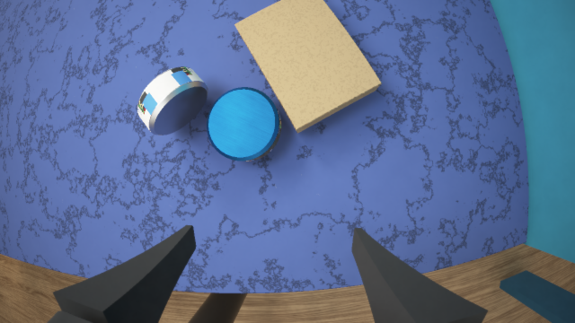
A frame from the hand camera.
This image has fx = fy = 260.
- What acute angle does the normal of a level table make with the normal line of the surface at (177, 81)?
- Around 37°
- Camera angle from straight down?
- Around 4°
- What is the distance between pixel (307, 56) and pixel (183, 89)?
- Around 141mm
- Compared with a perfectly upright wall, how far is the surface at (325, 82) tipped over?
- Around 90°
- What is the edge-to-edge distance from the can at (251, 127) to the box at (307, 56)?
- Around 7mm
